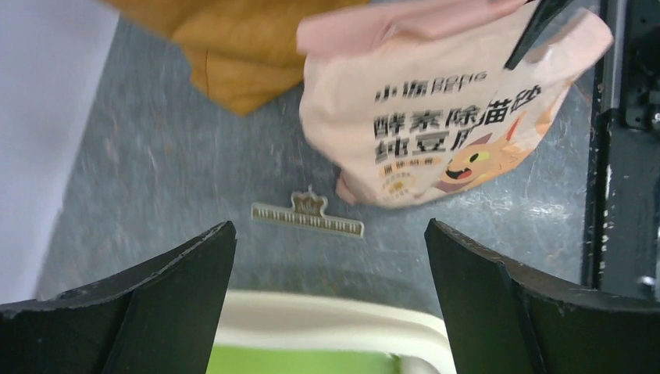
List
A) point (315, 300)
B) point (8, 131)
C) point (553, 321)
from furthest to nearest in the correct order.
point (8, 131) > point (315, 300) > point (553, 321)

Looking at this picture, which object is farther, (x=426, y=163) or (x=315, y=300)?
(x=315, y=300)

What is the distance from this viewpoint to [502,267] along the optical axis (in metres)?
0.091

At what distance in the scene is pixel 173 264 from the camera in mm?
95

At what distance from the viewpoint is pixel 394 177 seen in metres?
0.301

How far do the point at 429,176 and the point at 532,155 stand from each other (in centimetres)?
21.0

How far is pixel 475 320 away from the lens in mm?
98

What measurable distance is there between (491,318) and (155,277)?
88 millimetres

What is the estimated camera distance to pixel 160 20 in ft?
0.958

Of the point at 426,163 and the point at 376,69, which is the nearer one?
the point at 376,69

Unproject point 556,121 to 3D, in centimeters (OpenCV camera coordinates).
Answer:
(30.2, -8.7, 44.2)

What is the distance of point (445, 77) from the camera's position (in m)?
0.201

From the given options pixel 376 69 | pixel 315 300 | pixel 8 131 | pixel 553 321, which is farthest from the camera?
pixel 8 131

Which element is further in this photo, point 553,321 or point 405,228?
point 405,228

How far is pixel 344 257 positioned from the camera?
436 millimetres

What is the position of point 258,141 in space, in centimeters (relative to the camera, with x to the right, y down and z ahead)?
(-10.0, -6.4, 47.4)

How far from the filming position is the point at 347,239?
17.31 inches

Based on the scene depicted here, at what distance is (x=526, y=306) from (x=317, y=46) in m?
0.177

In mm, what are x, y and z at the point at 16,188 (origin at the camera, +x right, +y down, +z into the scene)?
(-404, 3, 437)

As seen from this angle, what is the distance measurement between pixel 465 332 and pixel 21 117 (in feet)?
1.827

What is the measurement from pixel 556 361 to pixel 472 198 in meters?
0.398

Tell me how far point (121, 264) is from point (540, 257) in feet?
1.807

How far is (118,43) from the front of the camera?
521 millimetres
